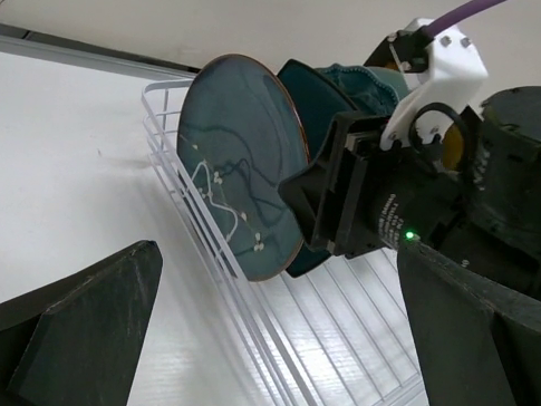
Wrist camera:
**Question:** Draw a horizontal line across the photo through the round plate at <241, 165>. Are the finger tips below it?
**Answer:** yes

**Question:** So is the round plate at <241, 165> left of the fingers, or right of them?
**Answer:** left

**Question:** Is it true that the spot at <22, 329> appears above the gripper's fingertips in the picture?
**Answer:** no

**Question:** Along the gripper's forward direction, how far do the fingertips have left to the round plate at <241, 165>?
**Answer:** 0.199 m

